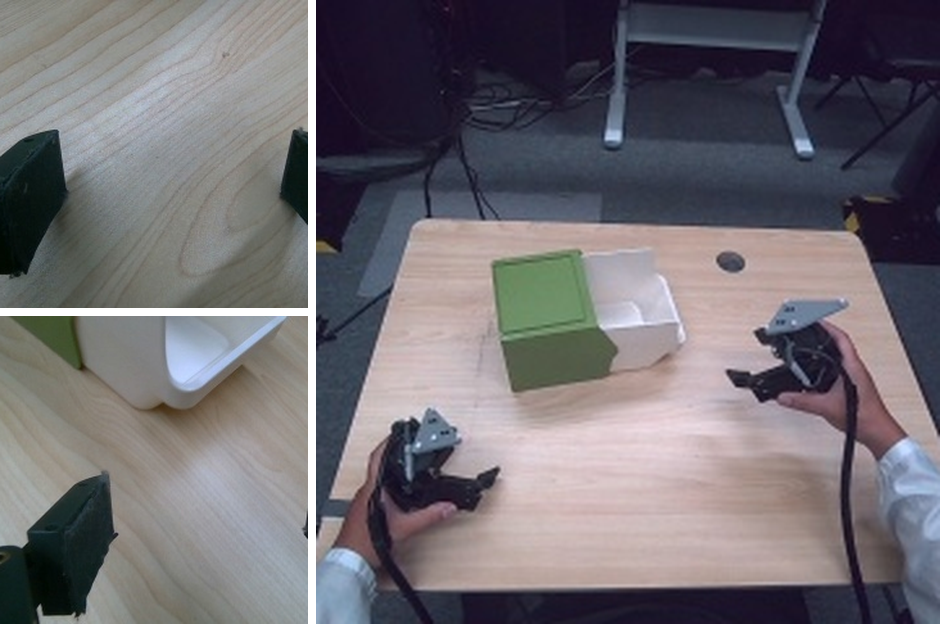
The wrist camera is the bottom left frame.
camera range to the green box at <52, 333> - 0.239 metres.
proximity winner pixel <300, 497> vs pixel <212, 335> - Pixel <300, 497>.
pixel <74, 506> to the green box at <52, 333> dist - 0.213 metres.
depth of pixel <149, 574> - 0.172 metres.
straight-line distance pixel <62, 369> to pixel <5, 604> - 0.233 metres.
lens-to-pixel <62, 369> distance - 0.251 metres.
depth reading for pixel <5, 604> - 0.052 metres.
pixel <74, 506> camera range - 0.076 metres.
